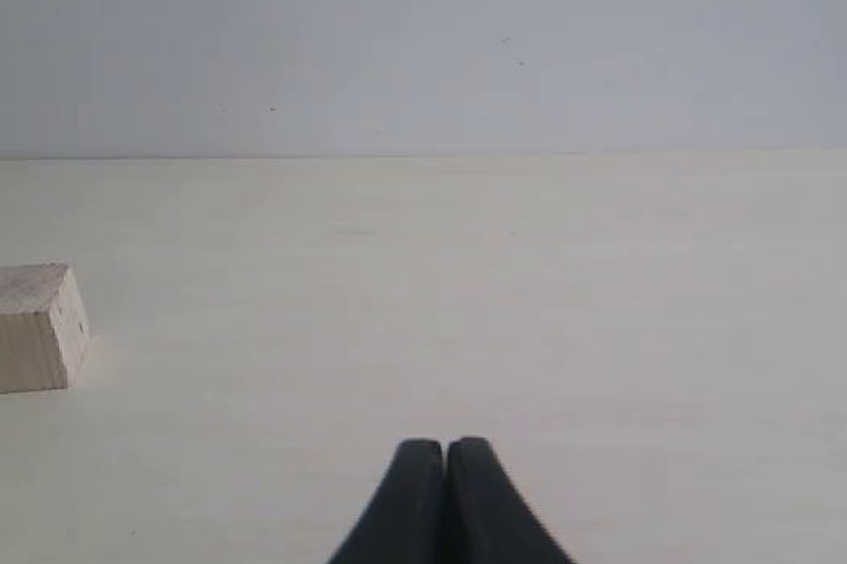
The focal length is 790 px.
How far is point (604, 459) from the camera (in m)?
0.377
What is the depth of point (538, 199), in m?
0.614
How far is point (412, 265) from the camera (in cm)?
53.2
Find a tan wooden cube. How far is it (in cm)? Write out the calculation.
Pixel: (20, 330)
Opposite edges: (13, 267), (22, 392)
Apparent span = √((22 − 13)² + (392 − 267)²) = 125 px
Real span ≈ 6.8 cm
Depth = focal length × real span ÷ apparent span = 790 × 6.8 ÷ 125 = 43.0 cm
